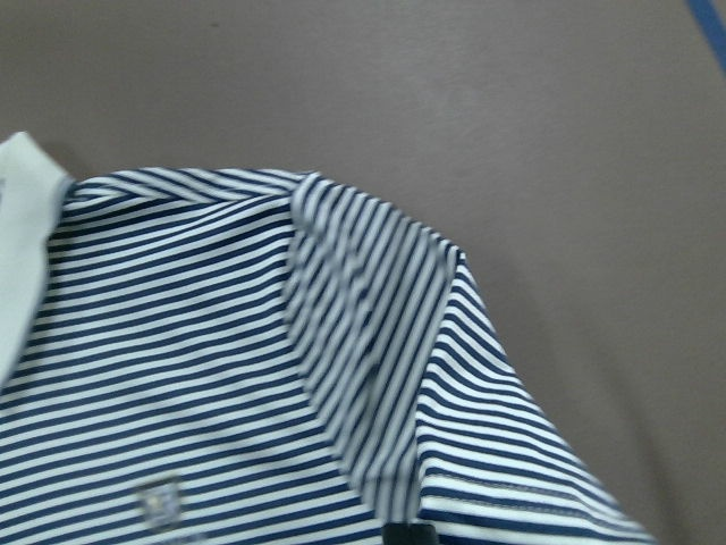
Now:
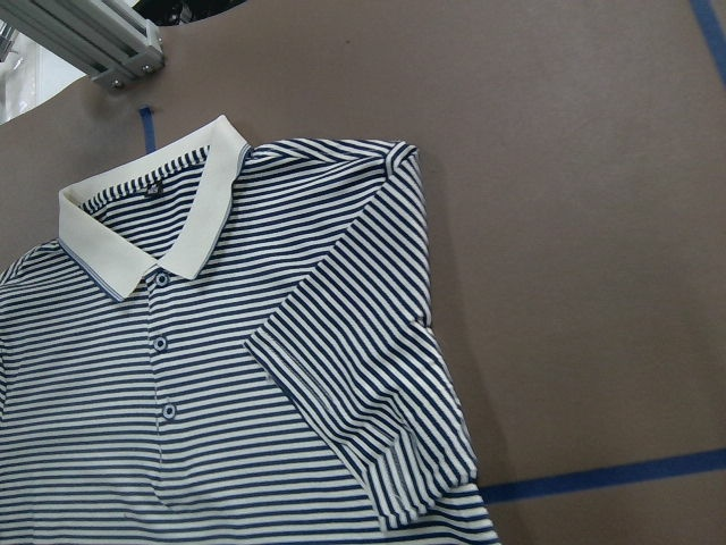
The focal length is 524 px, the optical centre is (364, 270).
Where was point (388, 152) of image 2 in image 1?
[295, 188]
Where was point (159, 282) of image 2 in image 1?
out of view
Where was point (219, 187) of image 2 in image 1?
[24, 246]
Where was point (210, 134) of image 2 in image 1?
[3, 163]
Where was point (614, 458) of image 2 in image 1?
out of view
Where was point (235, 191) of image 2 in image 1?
[52, 251]
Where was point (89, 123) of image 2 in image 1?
out of view
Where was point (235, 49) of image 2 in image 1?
[35, 29]
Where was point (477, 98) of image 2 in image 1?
[412, 107]
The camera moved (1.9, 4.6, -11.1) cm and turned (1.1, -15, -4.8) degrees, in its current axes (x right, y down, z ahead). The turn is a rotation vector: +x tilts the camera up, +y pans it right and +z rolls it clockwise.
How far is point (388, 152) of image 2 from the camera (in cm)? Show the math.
Same point in image 1: (295, 188)
Lens distortion: small
Without the rotation = (295, 188) rotated by (-1.1, 15, 4.8) degrees = (440, 198)
Shift in x = 440 - 388 = 52 px
Pixels from centre = 440 - 364 = 76 px
Depth = (focal length · move right - pixels from centre · move ahead) / shift = (524 · 1.9 - 76 · (-11.1)) / 52 = (995.6 - (-843.6)) / 52 = 1839.2 / 52 = 35.4 cm
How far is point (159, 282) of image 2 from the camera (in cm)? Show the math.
Same point in image 1: out of view, so can't triangulate
Depth by eye ≈ 40.0 cm
